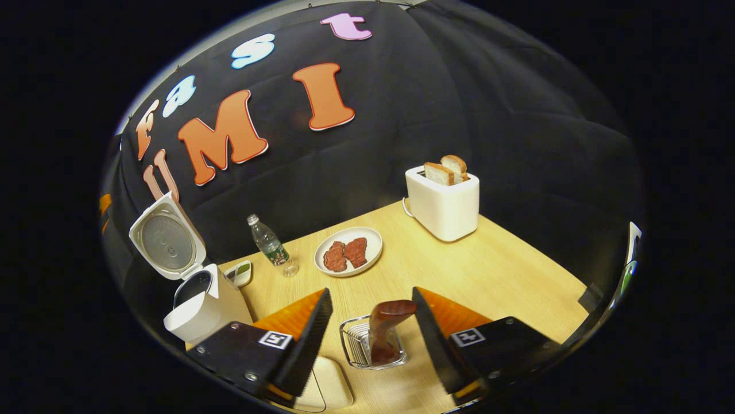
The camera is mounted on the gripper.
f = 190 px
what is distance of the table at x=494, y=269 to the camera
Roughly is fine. Somewhere near 30 cm.
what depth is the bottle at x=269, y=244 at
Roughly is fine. Its depth is about 43 cm.
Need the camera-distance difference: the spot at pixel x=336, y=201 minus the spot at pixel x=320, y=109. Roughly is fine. Just about 17 cm.
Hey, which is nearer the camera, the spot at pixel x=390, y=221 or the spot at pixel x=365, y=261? The spot at pixel x=365, y=261, by the look of it.
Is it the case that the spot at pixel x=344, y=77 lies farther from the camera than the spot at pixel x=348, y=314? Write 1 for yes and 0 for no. 1
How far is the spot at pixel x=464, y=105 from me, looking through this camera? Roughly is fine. Close to 56 cm.
